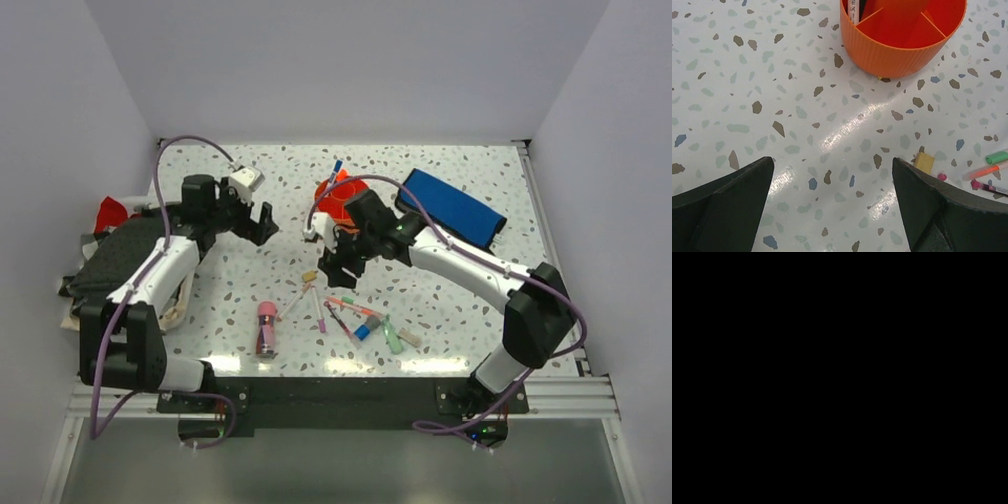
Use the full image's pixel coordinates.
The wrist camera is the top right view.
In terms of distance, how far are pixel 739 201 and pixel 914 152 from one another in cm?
25.2

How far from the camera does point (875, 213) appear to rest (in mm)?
277

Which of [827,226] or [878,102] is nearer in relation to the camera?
[827,226]

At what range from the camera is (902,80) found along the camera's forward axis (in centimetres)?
32.0

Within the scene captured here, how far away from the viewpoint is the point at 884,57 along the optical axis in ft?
0.79

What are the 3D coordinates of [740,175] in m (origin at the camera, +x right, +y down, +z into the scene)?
(-0.052, 0.024, 0.103)

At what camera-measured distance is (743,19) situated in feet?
1.05

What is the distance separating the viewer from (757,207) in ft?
0.39

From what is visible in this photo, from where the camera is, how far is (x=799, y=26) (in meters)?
0.33

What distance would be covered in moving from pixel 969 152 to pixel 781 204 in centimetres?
28.1

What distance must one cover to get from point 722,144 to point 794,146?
0.325 feet

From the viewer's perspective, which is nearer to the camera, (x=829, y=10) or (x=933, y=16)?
(x=933, y=16)

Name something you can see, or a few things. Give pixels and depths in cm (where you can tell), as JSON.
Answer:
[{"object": "white pen", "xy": [854, 10], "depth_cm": 25.7}, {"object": "orange caddy", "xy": [897, 47]}]

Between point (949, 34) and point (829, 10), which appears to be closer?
point (949, 34)

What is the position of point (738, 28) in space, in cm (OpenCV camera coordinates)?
(-16.4, -15.4, 31.6)

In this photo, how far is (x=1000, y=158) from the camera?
0.30 m

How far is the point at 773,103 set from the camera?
0.30 meters

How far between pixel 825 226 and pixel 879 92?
20.5cm
